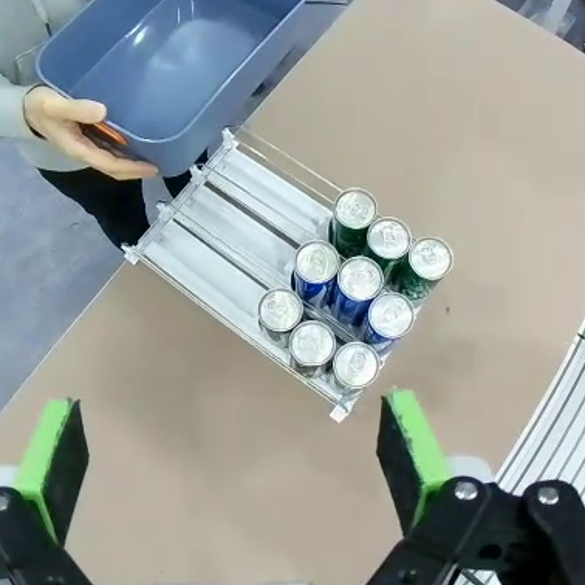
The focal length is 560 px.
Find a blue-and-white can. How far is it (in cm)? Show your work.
Pixel: (390, 319)
Opposite edges: (369, 304), (401, 336)
Size in pixels = √((401 − 369)² + (336 − 304)²) = 45 px
Real size ≈ 5.0 cm
Depth = focal length × real size / size in pixels = 560 × 5.0 / 45 = 62.2 cm
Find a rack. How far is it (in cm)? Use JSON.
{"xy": [225, 239], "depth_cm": 78.8}
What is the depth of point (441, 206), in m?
0.77
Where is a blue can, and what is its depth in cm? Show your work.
Pixel: (359, 277)
Opposite edges: (337, 280), (372, 300)
Size in pixels = √((372 − 337)² + (300 − 280)²) = 40 px
Real size ≈ 4.5 cm
Depth = focal length × real size / size in pixels = 560 × 4.5 / 40 = 63.0 cm
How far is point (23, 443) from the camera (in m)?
0.72
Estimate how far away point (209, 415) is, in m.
0.71
